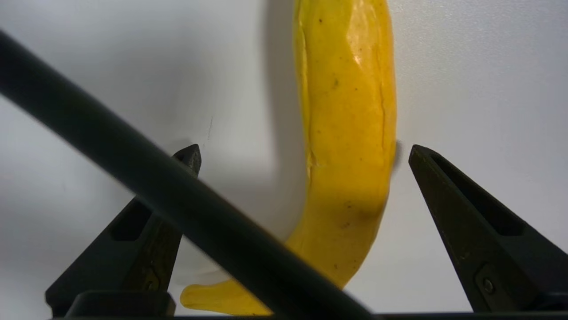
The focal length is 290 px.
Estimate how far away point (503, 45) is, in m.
0.113
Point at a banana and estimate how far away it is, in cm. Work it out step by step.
Pixel: (348, 133)
Edge pixels: (305, 141), (395, 145)
Span in pixels = sqrt((395 - 305)**2 + (145 - 141)**2) = 90 px
Physical span ~ 3.2 cm
Depth = focal length * physical span / span in pixels = 290 * 3.2 / 90 = 10.3 cm
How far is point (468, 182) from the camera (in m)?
0.094
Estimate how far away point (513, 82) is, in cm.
12.0
